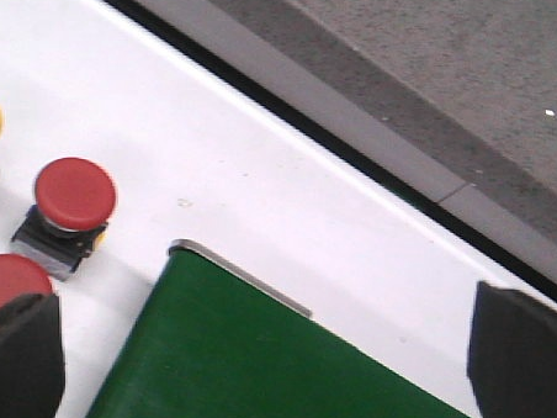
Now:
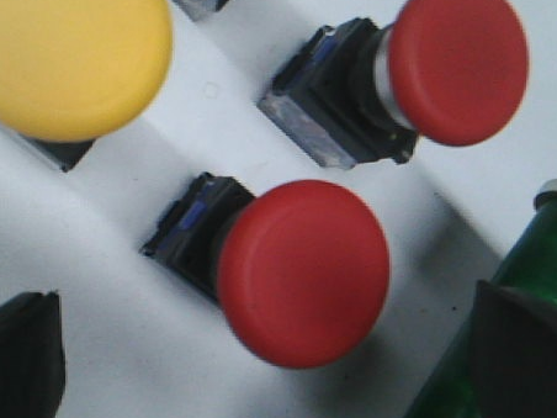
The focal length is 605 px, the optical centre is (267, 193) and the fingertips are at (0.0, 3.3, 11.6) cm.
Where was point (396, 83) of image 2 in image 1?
[42, 208]
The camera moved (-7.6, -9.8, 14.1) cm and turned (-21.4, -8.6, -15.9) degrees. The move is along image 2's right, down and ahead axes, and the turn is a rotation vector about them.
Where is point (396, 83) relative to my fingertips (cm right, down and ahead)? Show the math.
In image 1: (42, 208)
Lens distortion: small
Corrected for the turn = (42, 208) rotated by (21.4, 8.6, 15.9) degrees = (164, -74)
Disparity in x = 164 - 396 = -232 px
Pixels from centre = 164 - 267 = -103 px
Depth = (focal length * move right - pixels from centre * move ahead) / disparity = (605 * (-7.6) - (-103) * 14.1) / (-232) = (-4598 - (-1452.3)) / (-232) = -3145.7 / (-232) = 13.6 cm
Right of the camera = (x - centre x) * depth / focal length = (396 - 267) * 13.6 / 605 = 2.9 cm
Down from the camera = (y - centre y) * depth / focal length = (83 - 193) * 13.6 / 605 = -2.5 cm
Offset = (right, down, depth) - fingertips = (2.9, -2.5, 13.6) - (0.0, 3.3, 11.6) = (2.9, -5.8, 2.0) cm
Between the fingers? no
